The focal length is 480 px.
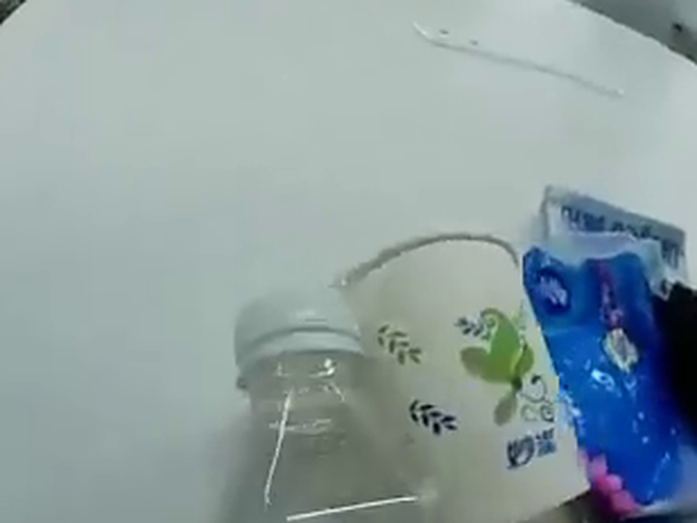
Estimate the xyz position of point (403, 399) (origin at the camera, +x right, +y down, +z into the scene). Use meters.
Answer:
(0.014, 0.035, 0.118)

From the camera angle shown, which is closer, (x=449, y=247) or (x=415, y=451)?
(x=415, y=451)

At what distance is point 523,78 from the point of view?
1.435ft

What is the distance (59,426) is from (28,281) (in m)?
0.07

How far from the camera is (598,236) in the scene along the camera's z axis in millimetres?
202

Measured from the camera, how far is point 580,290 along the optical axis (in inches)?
7.91

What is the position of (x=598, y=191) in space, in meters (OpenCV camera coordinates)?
(0.182, -0.059, 0.318)

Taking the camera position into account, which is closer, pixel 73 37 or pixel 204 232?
pixel 204 232

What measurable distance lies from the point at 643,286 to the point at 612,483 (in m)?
0.10

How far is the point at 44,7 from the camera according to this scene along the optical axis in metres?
0.42

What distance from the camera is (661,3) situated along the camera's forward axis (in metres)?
1.42

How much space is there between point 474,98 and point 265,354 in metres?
0.33

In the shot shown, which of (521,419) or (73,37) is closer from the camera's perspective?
(521,419)

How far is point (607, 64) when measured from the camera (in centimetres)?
61.1

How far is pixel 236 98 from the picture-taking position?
298 millimetres

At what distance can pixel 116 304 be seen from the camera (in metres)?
0.18

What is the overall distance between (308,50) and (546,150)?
0.20 meters

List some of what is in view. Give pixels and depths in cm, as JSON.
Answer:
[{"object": "paper cup", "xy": [467, 381], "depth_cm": 11.8}, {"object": "blue packet", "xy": [616, 358], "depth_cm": 18.4}]
